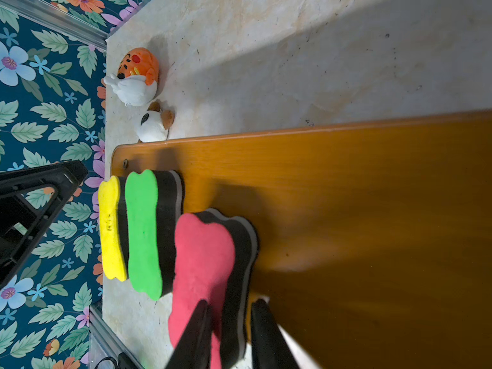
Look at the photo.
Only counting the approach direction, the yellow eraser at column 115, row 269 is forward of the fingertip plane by 2.0 inches.
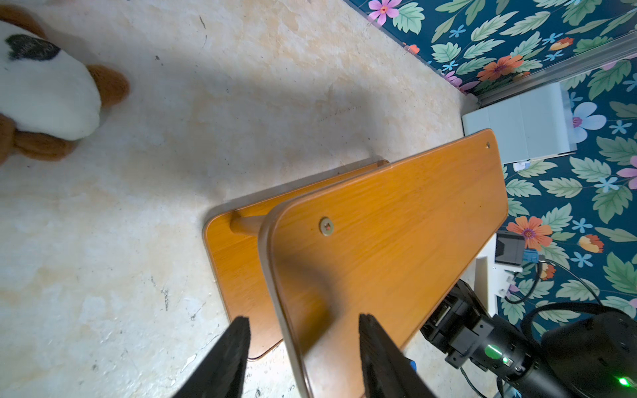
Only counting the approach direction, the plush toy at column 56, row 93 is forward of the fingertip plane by 3.5 inches.
